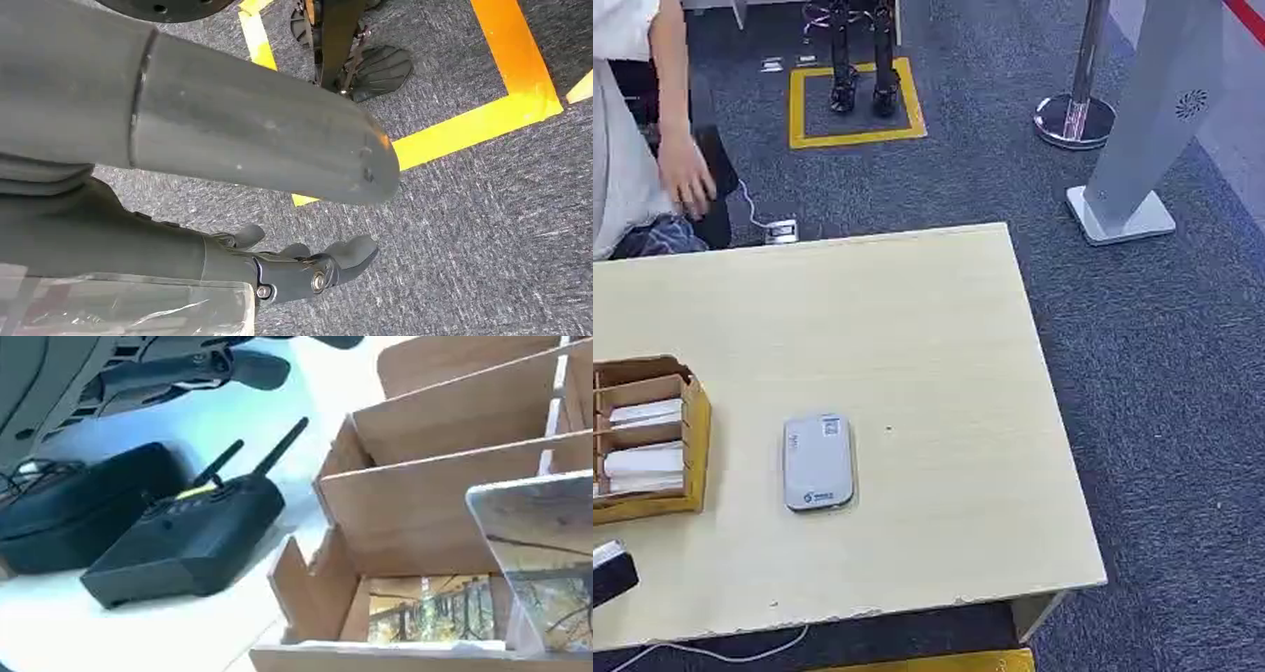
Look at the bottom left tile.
1. Tell me which of the surface at (544,377) and the black radio at (190,537) sits nearer to the lens.
A: the black radio at (190,537) B: the surface at (544,377)
B
2. In three-dimensional space, how far apart are the black radio at (190,537) and the surface at (461,351)?
A: 11.8 in B: 18.8 in
A
3. Where along the depth axis is the surface at (122,479), counting from the camera?
A: 30.8 in B: 15.7 in C: 8.0 in
A
4. Checking: how far is the surface at (14,529) from my camera right now?
A: 56.1 in B: 100.7 in C: 31.2 in
C
